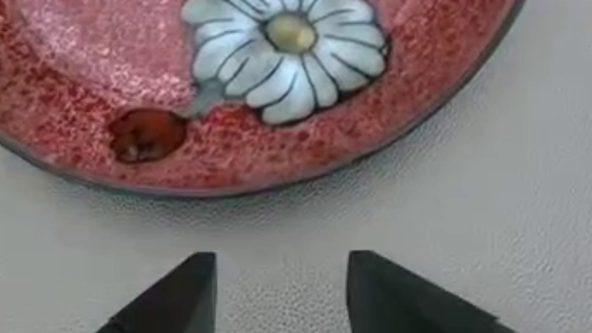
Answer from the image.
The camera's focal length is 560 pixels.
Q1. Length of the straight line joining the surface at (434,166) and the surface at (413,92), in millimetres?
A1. About 29 mm.

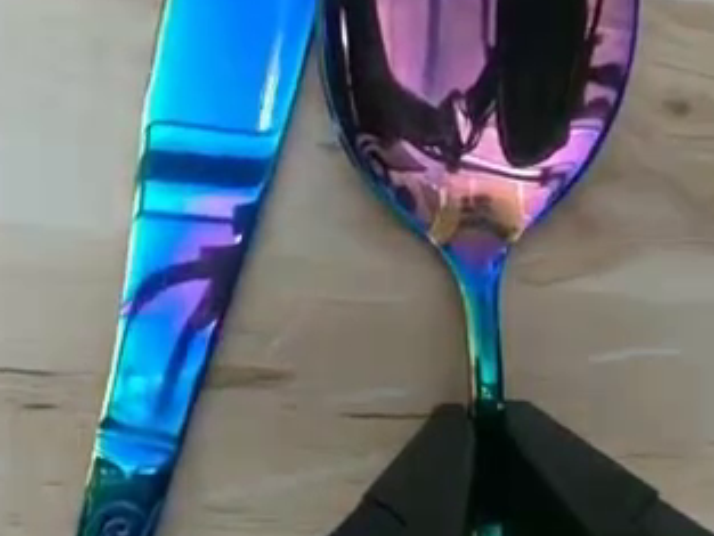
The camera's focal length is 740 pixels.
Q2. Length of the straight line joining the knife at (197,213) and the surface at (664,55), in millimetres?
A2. About 72 mm.

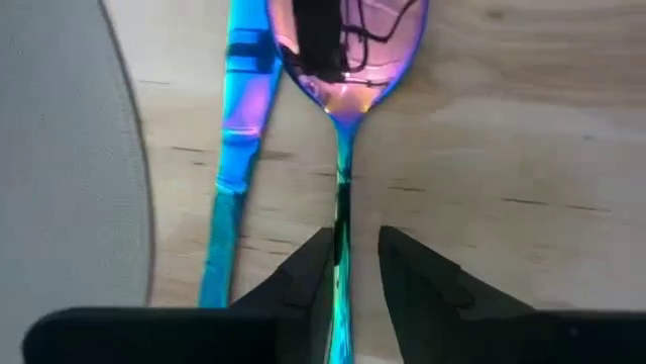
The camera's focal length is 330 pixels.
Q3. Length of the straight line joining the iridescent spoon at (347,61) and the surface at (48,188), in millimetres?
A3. About 132 mm.

